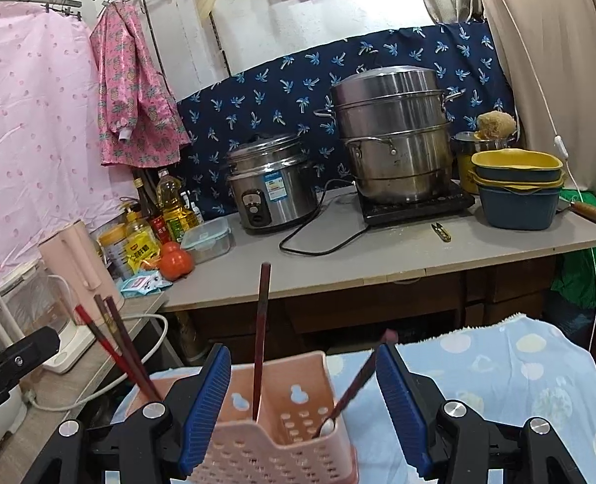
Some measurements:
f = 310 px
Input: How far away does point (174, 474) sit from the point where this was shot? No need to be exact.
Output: 6cm
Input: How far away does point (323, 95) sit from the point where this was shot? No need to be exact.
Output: 96cm
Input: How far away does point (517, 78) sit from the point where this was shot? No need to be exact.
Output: 65cm
